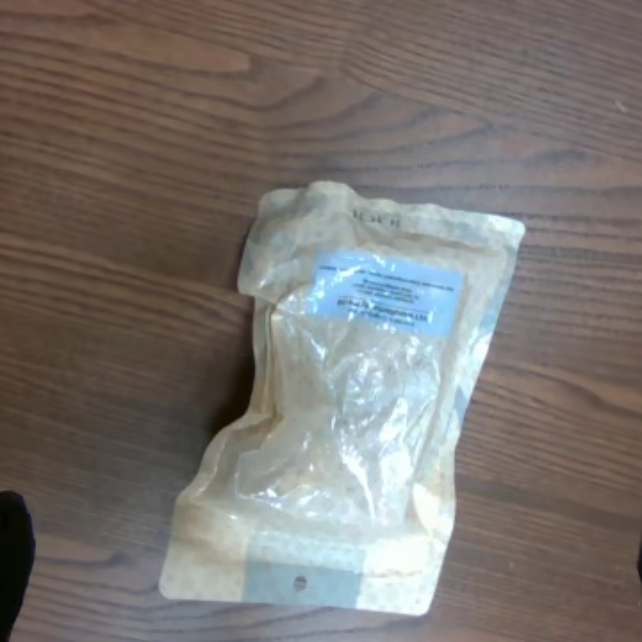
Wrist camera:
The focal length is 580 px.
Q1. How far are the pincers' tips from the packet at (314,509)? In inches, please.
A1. About 8.2 in.

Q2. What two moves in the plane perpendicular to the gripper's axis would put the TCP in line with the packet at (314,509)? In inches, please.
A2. Left: 0.2 in; down: 5.6 in.

